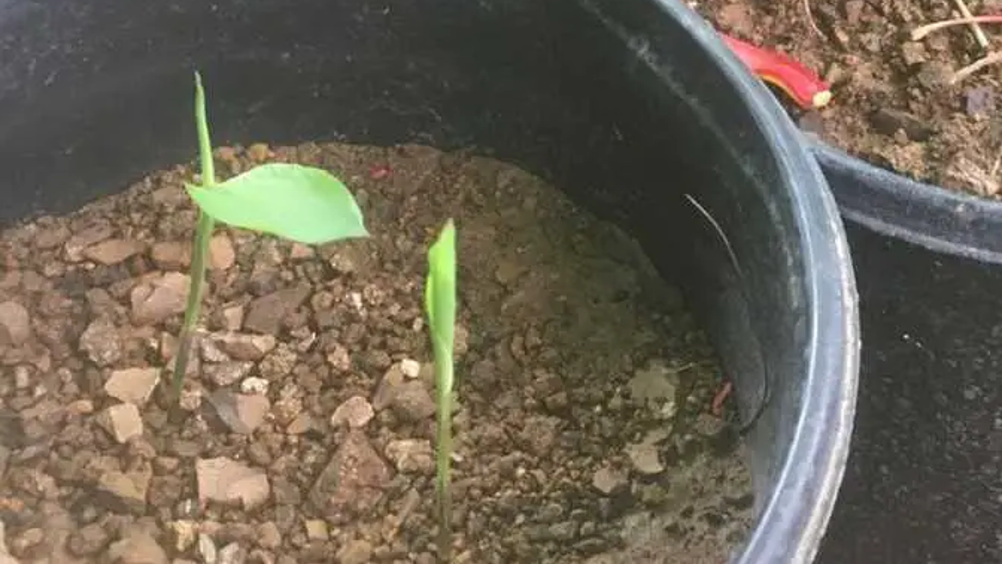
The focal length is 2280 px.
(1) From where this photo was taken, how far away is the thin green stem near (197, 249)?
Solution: About 50.7 cm
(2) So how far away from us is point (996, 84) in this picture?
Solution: About 60.2 cm
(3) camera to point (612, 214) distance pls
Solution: About 57.3 cm
